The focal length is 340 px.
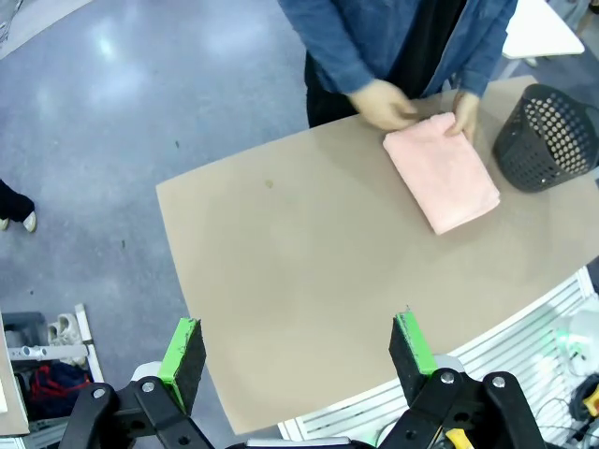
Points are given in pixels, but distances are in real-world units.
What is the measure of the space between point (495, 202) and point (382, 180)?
271 millimetres

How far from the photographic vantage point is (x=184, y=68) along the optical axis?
1.946m

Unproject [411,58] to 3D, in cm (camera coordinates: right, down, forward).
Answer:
(24.3, -37.1, 64.3)

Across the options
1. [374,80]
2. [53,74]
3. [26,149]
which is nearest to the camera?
[374,80]

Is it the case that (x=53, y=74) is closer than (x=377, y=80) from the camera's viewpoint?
No

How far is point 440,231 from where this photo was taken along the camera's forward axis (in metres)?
0.680

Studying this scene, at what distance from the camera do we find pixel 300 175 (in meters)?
0.762

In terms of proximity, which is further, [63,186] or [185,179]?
[63,186]

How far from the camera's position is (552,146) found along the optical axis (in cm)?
73.3

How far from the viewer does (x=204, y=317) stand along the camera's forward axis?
0.684m

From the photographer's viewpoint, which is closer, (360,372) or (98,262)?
(360,372)

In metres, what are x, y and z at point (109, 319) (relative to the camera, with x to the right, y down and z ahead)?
(-0.991, 0.470, 1.546)

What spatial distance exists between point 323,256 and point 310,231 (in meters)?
0.062

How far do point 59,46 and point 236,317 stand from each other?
3019 millimetres

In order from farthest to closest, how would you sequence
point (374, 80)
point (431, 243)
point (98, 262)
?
1. point (98, 262)
2. point (431, 243)
3. point (374, 80)

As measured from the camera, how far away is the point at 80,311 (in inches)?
60.04

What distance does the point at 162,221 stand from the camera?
5.486 ft

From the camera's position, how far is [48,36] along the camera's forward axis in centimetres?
217.2

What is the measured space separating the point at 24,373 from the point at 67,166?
1275 millimetres

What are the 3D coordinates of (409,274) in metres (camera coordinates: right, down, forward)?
(0.237, 0.097, 0.701)

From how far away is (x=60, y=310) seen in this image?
1.555 m

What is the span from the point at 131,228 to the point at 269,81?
3.790ft

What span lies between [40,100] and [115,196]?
1307 mm
